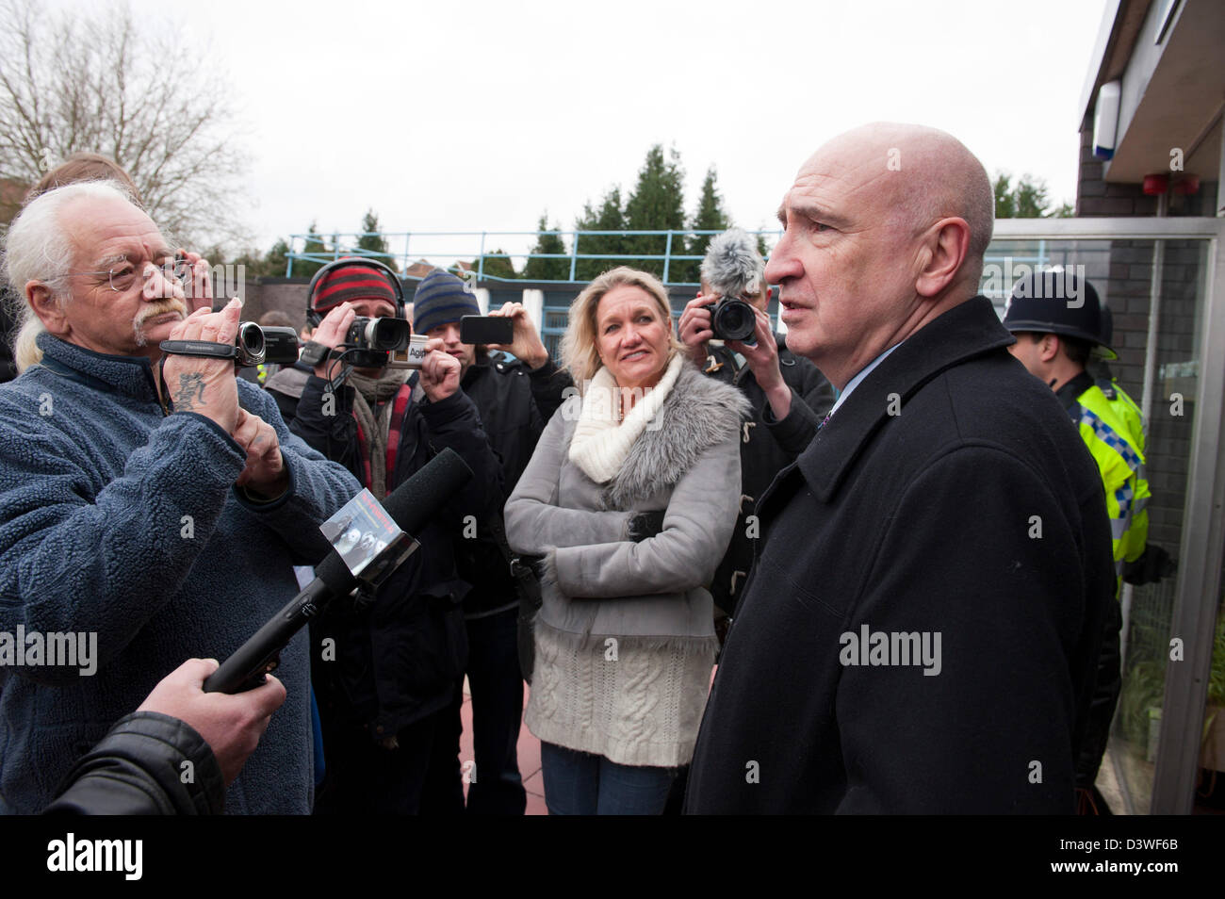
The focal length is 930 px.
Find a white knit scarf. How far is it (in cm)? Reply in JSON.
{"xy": [605, 426], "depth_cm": 182.2}
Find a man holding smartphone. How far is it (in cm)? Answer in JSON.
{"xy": [486, 548], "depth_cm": 198.8}
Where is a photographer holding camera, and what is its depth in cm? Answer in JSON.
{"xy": [425, 596], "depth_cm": 177.6}
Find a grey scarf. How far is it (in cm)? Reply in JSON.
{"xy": [379, 426], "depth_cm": 186.7}
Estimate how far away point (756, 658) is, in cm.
103.2
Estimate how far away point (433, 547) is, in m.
1.836
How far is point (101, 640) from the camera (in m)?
1.092
